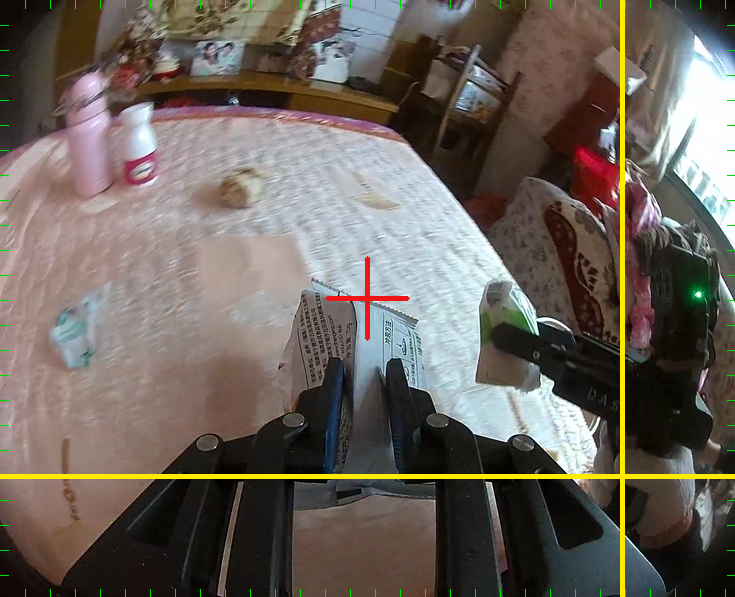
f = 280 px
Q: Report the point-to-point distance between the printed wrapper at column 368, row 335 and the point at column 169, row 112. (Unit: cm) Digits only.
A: 70.5
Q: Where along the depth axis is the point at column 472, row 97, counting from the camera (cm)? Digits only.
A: 109.8
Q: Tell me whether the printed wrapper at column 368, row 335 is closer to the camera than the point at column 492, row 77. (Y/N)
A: Y
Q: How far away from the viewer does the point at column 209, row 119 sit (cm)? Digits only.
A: 43.6
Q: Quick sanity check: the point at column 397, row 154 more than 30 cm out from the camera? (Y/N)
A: Y
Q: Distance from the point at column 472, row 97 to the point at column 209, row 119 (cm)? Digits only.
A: 128.4
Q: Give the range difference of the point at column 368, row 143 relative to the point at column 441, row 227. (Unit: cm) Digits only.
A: 14.3
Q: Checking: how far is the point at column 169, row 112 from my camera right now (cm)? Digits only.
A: 42.8
